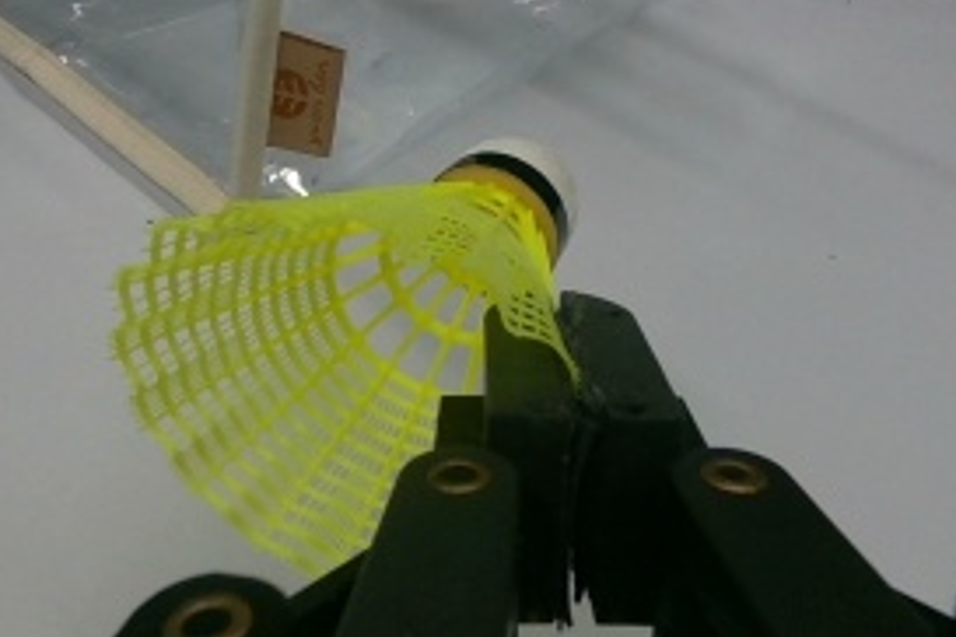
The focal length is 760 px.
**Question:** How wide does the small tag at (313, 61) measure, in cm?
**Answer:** 1.7 centimeters

